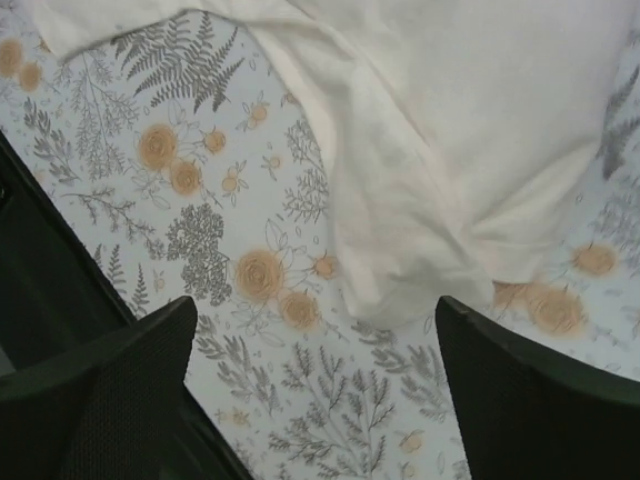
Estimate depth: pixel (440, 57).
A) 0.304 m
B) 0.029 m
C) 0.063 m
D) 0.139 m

A) 0.304 m

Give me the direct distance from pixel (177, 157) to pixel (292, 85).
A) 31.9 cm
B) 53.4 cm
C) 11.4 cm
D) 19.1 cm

C) 11.4 cm

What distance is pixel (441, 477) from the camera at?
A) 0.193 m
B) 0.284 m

B) 0.284 m

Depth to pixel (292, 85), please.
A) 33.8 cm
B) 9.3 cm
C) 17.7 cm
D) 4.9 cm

A) 33.8 cm

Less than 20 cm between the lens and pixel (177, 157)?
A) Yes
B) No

B) No

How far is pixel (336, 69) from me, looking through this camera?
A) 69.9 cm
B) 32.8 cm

B) 32.8 cm

